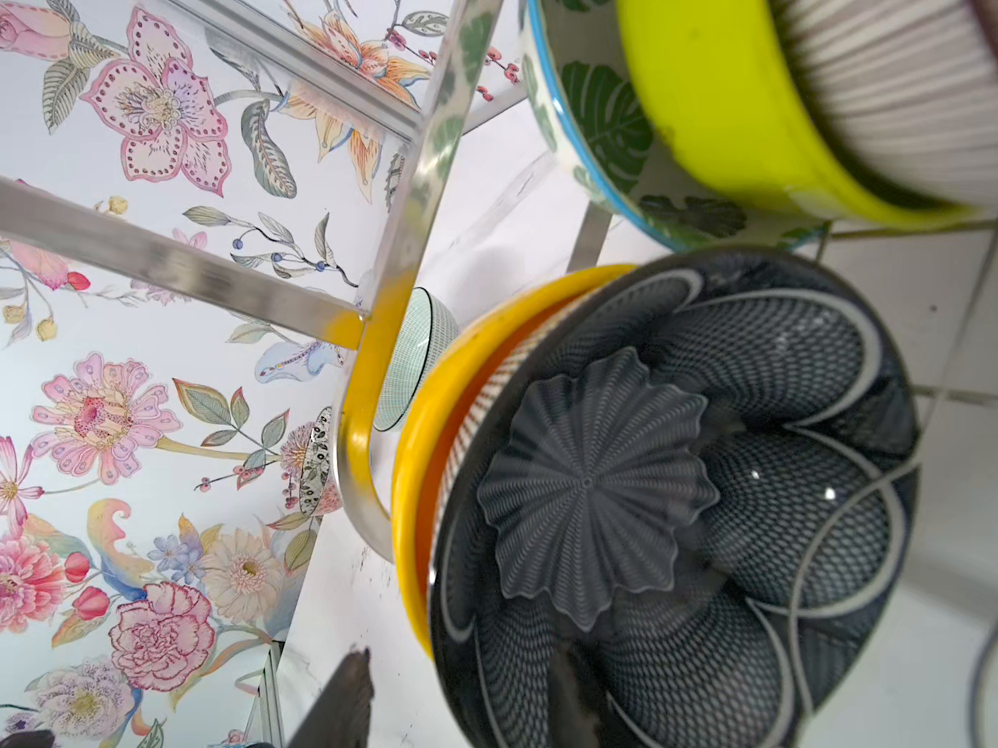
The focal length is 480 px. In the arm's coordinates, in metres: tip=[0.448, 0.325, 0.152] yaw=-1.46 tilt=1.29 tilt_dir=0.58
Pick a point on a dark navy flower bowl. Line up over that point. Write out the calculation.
Dark navy flower bowl: pixel (674, 519)
Spot straight below the gripper: (487, 680)
Gap right in the picture ~ 0.011 m
Gap up in the picture ~ 0.040 m
Picture right, in the arm's axes = (cos(yaw), sin(yaw)) = (cos(-1.46), sin(-1.46)) = (0.111, -0.994)
Picture up, in the arm's axes = (-sin(yaw), cos(yaw)) = (0.994, 0.111)
Move = gap right * picture right + gap up * picture up = 0.011 * (0.111, -0.994) + 0.040 * (0.994, 0.111) = (0.041, -0.006) m
Goal = tip + move = (0.448, 0.325) + (0.041, -0.006) = (0.489, 0.319) m
Distance to move = sqrt(0.041**2 + (-0.006)**2) = 0.041 m
Lined up before moving (within 0.02 m)? 0.041 >= 0.02, so no
